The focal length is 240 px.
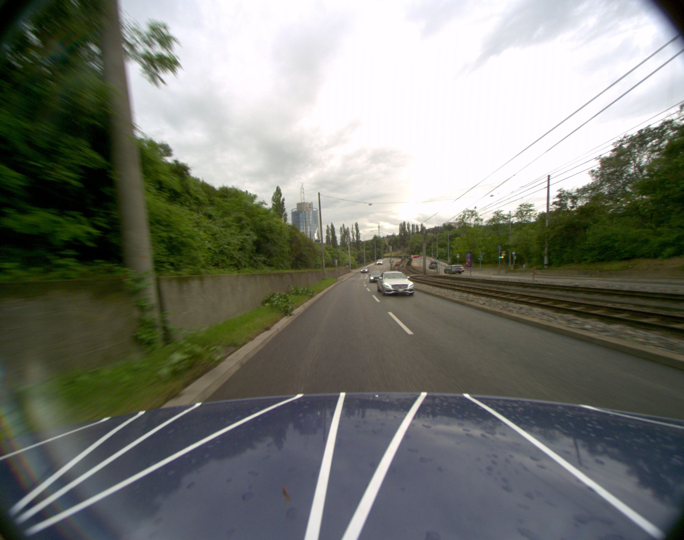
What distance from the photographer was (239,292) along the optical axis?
24.5ft

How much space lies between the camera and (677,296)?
31.6 feet

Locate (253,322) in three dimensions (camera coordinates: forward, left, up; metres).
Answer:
(6.80, 2.53, -1.41)

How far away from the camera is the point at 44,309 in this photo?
2.72 metres

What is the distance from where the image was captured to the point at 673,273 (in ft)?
55.5

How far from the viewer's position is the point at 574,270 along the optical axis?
25.3 metres

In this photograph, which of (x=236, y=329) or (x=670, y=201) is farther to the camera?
(x=670, y=201)

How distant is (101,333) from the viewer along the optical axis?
3.27m

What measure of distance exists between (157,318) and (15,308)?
6.23ft

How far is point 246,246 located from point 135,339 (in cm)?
699

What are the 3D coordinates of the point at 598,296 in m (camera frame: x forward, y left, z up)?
(10.33, -10.97, -1.03)

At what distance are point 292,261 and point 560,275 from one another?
29.5m

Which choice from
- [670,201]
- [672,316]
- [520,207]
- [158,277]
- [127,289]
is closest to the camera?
[127,289]

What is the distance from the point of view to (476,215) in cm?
6154

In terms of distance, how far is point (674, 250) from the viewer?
1815 cm

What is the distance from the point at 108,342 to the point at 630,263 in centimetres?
3326

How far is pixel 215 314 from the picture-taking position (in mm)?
6078

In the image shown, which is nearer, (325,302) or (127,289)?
(127,289)

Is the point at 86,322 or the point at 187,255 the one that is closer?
the point at 86,322

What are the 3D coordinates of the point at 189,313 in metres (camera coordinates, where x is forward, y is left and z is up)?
(5.11, 3.26, -0.86)

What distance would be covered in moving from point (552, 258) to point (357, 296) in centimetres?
2887

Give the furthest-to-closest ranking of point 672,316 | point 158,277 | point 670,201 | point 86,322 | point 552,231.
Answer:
point 552,231, point 670,201, point 672,316, point 158,277, point 86,322

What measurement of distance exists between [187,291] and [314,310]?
18.7 feet
